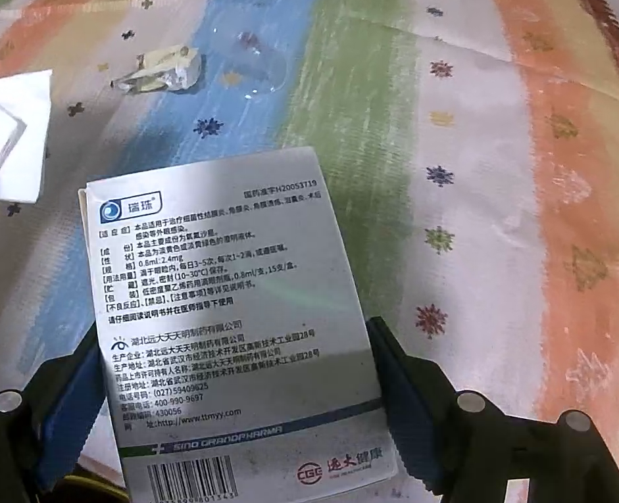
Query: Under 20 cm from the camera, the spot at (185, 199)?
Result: Yes.
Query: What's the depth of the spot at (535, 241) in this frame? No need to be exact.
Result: Approximately 28 cm.
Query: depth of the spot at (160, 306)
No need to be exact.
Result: Approximately 10 cm.
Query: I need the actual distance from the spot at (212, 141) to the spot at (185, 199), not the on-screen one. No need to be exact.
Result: Approximately 22 cm.
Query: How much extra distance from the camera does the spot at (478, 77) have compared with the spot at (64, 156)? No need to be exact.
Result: Approximately 5 cm.
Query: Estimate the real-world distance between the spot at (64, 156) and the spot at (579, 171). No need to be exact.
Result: Approximately 46 cm.
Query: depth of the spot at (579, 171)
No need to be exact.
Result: Approximately 31 cm.
